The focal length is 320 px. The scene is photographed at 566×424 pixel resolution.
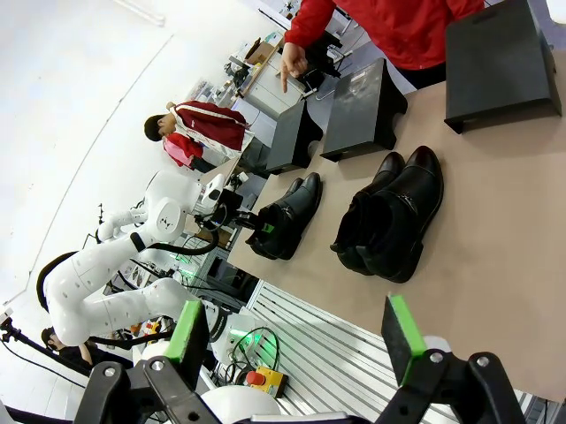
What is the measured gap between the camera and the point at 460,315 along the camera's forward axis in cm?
37.9

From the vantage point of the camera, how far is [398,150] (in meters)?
0.69

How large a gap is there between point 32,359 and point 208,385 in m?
2.83

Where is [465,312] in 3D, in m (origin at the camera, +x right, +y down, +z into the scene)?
(0.247, 0.128, 0.374)

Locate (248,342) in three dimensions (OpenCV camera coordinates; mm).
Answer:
(-119, 417, 1018)

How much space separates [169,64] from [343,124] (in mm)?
4644

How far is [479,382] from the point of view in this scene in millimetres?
77

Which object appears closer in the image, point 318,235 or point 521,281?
point 521,281

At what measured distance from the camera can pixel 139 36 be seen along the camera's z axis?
13.560ft

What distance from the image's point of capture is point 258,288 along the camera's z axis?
1221mm

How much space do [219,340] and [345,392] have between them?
523 millimetres

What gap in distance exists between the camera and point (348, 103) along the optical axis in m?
0.81

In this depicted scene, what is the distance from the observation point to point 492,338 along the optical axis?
0.32 meters

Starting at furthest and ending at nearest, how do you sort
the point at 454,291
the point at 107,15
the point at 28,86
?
1. the point at 107,15
2. the point at 28,86
3. the point at 454,291

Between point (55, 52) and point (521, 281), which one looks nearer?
point (521, 281)

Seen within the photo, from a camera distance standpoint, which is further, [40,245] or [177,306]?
[40,245]

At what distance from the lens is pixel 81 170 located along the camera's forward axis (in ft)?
12.95

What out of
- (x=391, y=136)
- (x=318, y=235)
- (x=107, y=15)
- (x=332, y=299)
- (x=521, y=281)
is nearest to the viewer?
(x=521, y=281)

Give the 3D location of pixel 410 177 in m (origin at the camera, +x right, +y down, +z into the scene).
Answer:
(0.221, -0.070, 0.526)

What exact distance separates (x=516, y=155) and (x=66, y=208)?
487.6 centimetres

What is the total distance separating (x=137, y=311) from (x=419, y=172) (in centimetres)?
81.9

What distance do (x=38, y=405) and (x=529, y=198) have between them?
3.37 metres

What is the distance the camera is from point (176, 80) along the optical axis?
451.4cm
